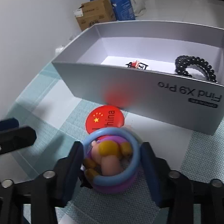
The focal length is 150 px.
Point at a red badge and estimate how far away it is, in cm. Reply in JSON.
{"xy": [105, 120], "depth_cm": 15.5}
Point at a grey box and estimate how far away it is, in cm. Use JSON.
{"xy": [156, 93], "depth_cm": 11.3}
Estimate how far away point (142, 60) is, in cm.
20.5
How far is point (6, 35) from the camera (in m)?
0.672
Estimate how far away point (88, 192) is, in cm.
11.8
